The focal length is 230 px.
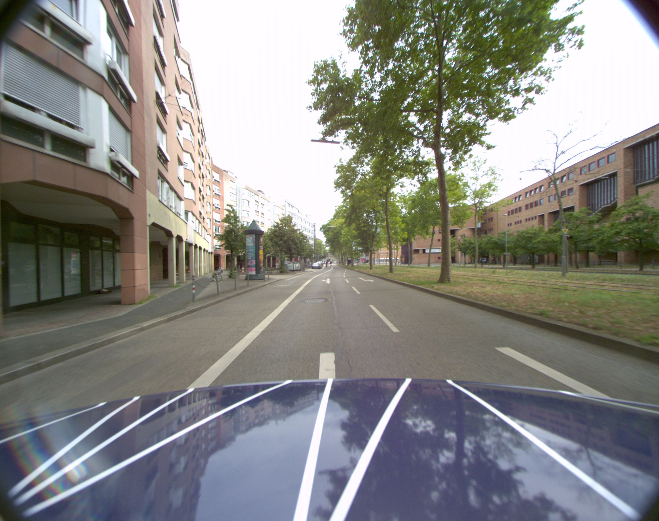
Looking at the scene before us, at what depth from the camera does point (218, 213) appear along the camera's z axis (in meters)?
46.7

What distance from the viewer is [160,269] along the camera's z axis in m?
20.2

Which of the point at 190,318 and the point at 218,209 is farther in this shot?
the point at 218,209

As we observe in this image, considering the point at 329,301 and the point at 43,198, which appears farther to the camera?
the point at 329,301

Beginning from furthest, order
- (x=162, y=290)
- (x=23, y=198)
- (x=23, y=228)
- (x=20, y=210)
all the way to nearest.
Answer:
1. (x=162, y=290)
2. (x=23, y=228)
3. (x=20, y=210)
4. (x=23, y=198)

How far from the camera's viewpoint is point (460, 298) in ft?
27.4

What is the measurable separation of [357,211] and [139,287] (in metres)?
23.1

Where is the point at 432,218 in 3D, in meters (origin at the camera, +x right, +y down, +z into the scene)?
(16.16, -7.13, 36.69)

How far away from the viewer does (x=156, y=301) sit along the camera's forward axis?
32.1 ft

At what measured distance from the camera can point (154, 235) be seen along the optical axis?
1365 cm

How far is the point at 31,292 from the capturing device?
7667mm

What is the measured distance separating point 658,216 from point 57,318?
4048 centimetres

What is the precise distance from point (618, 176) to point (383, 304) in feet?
189

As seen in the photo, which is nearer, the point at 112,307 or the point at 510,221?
the point at 112,307

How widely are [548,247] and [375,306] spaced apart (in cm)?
3610

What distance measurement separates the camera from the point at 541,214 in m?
57.0

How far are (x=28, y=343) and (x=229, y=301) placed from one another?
6.09 m

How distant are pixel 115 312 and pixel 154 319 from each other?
2004 mm

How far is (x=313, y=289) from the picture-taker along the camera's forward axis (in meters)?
14.0

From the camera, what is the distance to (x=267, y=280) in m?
20.8

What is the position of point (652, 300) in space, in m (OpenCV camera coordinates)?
(10.62, 1.23, 7.65)

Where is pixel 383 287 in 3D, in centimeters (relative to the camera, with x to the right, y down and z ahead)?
(321, 147, 1425)

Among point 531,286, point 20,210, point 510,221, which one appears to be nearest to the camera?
point 20,210
